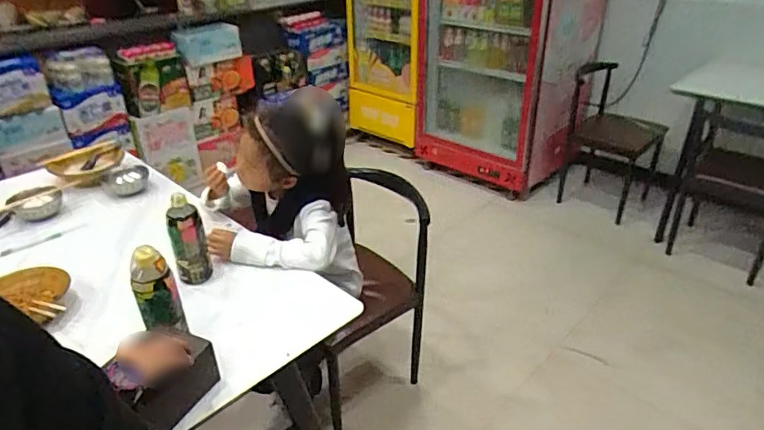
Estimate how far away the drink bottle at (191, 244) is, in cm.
103.0
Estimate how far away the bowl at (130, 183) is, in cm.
140.9
